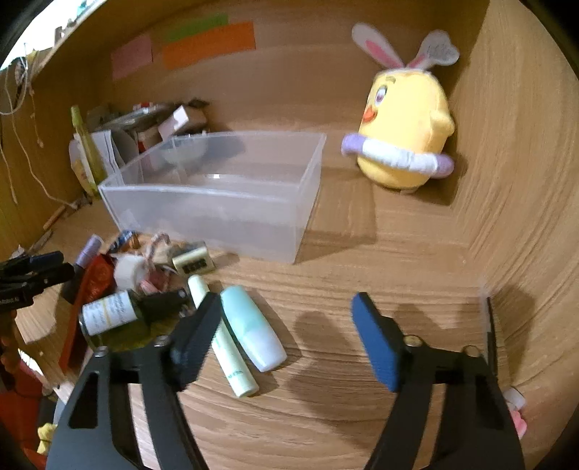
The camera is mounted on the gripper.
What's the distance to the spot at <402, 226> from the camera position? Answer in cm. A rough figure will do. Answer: 23 centimeters.
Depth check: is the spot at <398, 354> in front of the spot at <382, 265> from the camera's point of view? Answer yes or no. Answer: Yes.
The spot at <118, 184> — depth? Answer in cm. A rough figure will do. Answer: 23 centimeters.
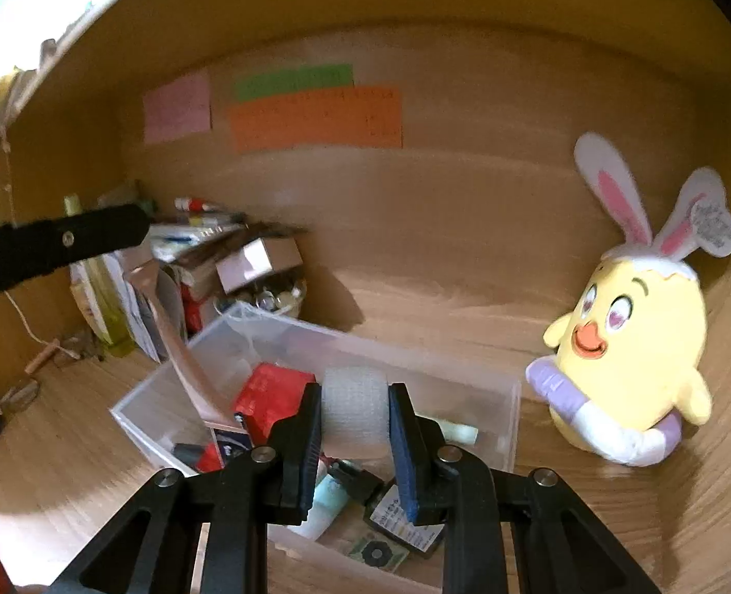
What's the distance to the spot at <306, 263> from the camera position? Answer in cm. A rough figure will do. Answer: 39 centimeters.
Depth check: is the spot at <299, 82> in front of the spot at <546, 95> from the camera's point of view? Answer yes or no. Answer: No.
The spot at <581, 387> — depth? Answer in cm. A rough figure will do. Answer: 19 centimeters.
